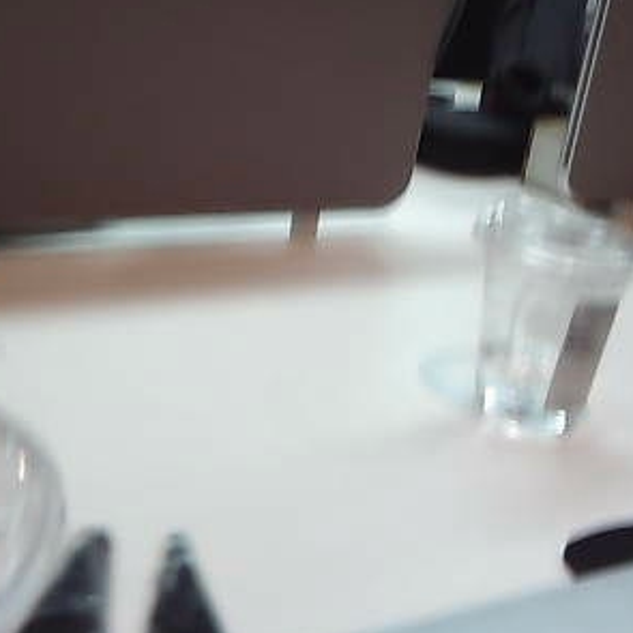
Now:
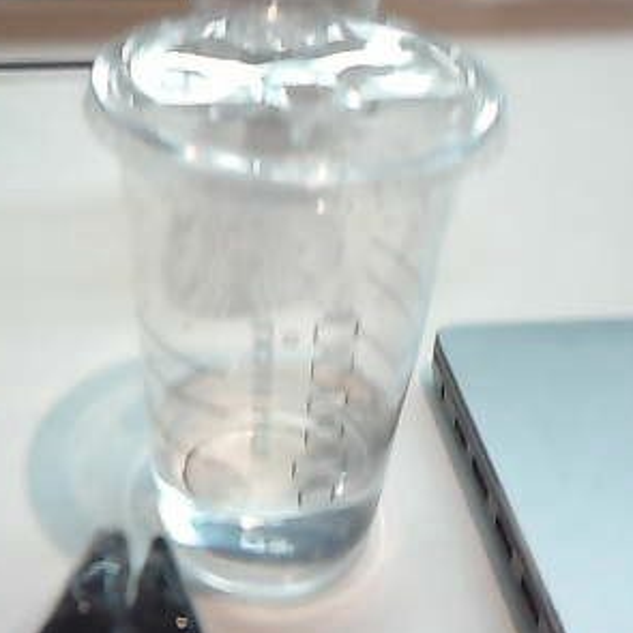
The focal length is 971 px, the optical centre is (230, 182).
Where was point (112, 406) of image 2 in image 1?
out of view
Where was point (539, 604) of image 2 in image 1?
out of view
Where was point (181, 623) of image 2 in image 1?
on the gripper
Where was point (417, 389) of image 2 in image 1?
out of view
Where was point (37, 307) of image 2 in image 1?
out of view
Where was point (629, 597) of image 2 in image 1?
out of view
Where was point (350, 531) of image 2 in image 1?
out of view
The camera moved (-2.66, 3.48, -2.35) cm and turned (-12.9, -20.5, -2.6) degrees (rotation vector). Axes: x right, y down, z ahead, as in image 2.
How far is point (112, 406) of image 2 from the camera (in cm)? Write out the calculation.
In image 1: out of view, so can't triangulate
Depth by eye ≈ 34.5 cm
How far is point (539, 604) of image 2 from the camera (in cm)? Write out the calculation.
In image 1: out of view, so can't triangulate
Depth by eye ≈ 25.9 cm
